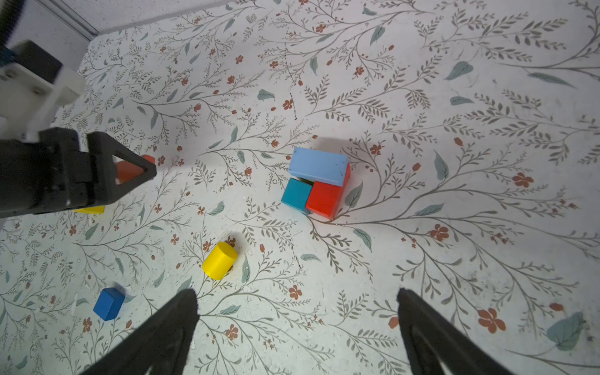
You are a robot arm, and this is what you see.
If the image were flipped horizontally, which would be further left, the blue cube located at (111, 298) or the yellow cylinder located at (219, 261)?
The yellow cylinder.

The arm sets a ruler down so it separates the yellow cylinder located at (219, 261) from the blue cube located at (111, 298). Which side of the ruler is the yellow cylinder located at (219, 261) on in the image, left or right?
Right.

